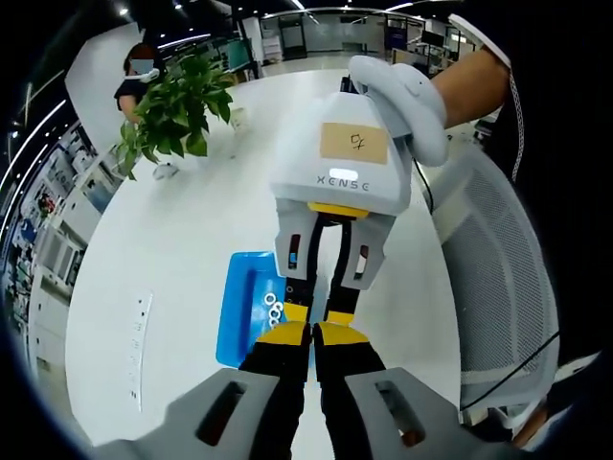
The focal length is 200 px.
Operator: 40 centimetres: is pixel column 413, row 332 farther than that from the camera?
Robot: no
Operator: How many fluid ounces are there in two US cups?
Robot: 16 fluid ounces
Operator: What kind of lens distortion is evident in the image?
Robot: Wide-angle fisheye distortion
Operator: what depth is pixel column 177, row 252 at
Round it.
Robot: 37 centimetres
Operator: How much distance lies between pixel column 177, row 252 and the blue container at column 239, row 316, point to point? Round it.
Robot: 22 centimetres
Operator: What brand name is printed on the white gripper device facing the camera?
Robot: XENSE
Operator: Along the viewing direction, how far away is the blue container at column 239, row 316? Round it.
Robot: 28 centimetres
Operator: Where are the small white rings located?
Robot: In the blue tray
